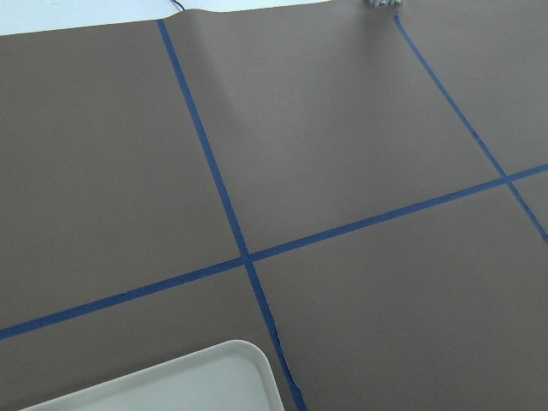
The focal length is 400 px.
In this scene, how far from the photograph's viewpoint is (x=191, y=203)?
469 mm

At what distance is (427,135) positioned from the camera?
58.6 cm

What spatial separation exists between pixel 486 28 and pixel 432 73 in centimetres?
19.6

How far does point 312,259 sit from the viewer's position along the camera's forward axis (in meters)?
0.464

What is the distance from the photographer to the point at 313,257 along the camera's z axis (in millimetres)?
465

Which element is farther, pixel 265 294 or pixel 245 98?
pixel 245 98

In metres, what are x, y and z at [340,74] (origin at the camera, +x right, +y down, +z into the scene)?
(0.101, -0.206, 0.612)

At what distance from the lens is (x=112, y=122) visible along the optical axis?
500 millimetres

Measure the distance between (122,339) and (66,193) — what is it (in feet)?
0.586

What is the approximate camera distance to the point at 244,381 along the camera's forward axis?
389 mm

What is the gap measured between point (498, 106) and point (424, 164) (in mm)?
203

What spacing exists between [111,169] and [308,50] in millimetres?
352

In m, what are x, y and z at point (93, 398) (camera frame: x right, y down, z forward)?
(-0.164, 0.173, 0.360)

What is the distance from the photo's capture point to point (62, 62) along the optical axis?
0.528 m

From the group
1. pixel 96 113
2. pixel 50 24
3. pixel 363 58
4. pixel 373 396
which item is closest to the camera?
pixel 373 396

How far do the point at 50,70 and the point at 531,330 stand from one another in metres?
0.682

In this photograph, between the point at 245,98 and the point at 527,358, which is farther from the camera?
the point at 245,98

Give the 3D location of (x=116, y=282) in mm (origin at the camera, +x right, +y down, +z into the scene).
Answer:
(-164, 78, 412)

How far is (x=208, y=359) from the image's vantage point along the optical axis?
1.285ft

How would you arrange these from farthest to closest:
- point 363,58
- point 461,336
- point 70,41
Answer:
point 363,58, point 70,41, point 461,336

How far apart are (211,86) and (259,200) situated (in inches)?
7.43

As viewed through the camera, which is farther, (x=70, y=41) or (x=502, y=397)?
(x=70, y=41)

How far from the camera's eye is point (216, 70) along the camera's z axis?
1.868 ft
